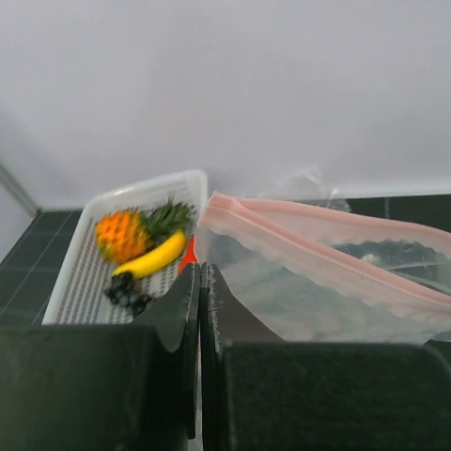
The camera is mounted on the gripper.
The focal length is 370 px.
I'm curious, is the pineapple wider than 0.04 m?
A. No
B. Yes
B. Yes
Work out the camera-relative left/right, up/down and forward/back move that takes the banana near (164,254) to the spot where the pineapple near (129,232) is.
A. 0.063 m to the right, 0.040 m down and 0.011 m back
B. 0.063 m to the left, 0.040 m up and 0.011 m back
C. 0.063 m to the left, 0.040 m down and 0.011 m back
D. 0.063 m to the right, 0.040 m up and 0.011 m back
B. 0.063 m to the left, 0.040 m up and 0.011 m back
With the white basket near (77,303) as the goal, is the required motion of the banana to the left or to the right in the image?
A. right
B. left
B. left
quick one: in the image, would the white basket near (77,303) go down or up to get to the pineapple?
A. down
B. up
B. up
